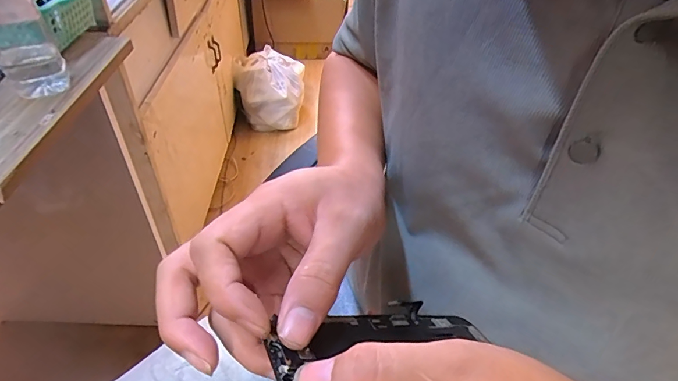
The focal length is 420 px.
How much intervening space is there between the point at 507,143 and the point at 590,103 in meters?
0.05

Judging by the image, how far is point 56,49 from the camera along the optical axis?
1.793ft

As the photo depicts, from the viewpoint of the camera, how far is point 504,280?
0.27 metres

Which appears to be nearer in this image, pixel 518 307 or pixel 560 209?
pixel 560 209

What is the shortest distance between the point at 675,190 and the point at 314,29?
1992 millimetres

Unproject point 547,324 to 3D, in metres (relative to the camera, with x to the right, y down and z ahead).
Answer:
(0.119, 0.077, 0.246)

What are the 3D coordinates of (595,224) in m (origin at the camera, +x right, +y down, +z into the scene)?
(0.121, 0.016, 0.203)

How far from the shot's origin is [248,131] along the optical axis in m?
1.55

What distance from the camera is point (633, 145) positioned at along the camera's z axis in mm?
179

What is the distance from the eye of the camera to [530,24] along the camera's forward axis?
203 mm

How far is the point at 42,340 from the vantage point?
100.0cm

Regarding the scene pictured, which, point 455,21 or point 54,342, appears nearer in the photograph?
point 455,21

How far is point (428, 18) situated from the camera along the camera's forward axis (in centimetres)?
25.2

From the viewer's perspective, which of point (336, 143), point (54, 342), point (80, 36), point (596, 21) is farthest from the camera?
point (54, 342)

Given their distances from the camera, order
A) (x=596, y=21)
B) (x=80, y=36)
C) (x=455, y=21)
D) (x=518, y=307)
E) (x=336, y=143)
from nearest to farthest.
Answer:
1. (x=596, y=21)
2. (x=455, y=21)
3. (x=518, y=307)
4. (x=336, y=143)
5. (x=80, y=36)

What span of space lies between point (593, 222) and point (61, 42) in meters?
0.65

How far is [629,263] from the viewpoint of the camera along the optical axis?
0.20 meters

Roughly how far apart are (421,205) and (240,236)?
150mm

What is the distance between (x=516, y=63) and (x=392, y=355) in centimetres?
15.3

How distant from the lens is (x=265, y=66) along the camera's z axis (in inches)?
63.00

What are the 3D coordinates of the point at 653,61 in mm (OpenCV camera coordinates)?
(120, -49, 163)

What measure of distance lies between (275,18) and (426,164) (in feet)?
5.70

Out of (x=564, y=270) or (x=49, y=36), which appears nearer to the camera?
(x=564, y=270)
